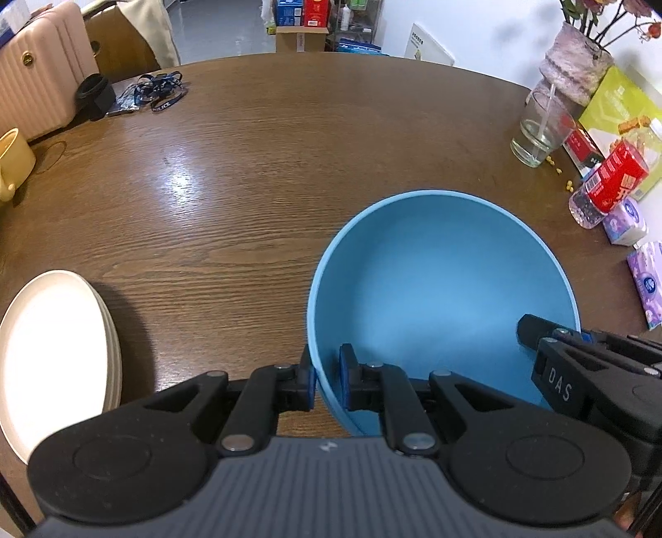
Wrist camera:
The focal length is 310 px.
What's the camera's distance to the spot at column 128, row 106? 37.6cm
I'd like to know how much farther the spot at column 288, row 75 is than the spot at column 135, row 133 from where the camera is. 8.1cm
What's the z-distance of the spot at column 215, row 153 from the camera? 34.6cm
